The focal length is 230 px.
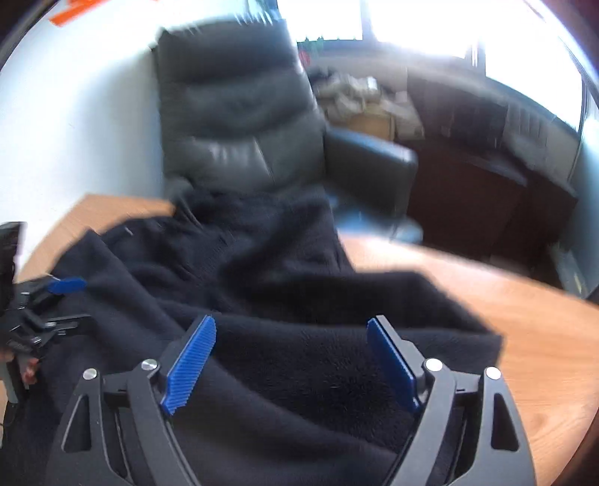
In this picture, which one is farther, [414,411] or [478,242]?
[478,242]

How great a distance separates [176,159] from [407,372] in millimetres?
881

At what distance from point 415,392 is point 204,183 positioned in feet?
2.802

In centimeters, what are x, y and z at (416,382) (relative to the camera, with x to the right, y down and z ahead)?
(4.2, 4.5, 6.2)

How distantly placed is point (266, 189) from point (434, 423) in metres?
0.915

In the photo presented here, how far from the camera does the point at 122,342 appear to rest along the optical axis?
129mm

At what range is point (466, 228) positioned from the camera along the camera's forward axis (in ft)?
3.300

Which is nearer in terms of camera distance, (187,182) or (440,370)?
(440,370)

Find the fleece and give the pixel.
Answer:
(299, 366)

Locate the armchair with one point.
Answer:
[239, 123]

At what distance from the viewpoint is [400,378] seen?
71 mm

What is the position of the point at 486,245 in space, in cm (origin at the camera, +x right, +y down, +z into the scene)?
(117.1, -4.1, 103.2)

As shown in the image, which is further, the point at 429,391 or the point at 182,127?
the point at 182,127

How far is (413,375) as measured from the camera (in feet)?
0.211

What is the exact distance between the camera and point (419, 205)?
3.312ft

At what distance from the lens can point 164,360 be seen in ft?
0.230

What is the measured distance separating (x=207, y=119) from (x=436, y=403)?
906 mm

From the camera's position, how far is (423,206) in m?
1.007

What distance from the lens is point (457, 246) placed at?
1.091 meters
